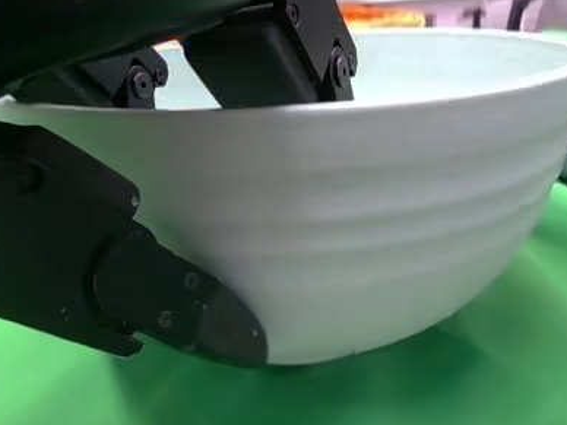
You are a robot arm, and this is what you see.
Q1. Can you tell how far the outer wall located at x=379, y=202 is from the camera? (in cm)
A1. 13.5 cm

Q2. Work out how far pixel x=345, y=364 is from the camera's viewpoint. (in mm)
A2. 195 mm

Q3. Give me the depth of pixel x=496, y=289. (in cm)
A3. 22.9 cm

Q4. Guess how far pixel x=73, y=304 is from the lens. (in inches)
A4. 4.2 in

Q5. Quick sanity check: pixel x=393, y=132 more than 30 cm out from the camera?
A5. nope

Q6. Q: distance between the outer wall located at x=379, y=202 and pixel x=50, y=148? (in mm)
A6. 73 mm

